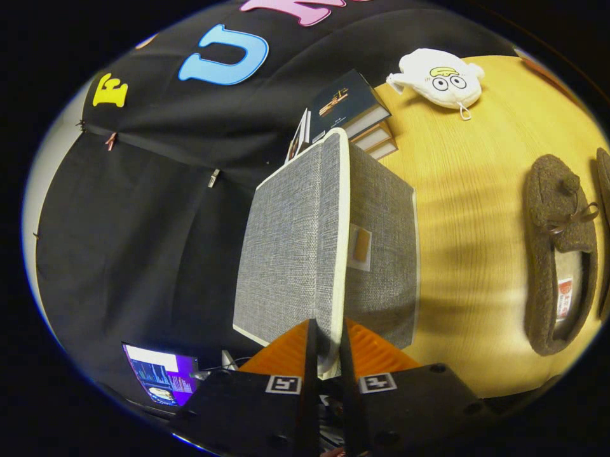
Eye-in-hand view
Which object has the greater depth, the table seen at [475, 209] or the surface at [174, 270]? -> The surface at [174, 270].
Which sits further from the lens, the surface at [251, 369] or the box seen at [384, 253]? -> The box seen at [384, 253] is the more distant one.
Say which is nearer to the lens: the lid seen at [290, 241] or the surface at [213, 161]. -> The lid seen at [290, 241] is closer.
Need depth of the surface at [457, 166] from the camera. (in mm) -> Looks like 243 millimetres.
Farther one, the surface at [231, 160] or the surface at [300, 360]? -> That would be the surface at [231, 160].
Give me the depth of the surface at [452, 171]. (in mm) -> I'd say 252 millimetres.
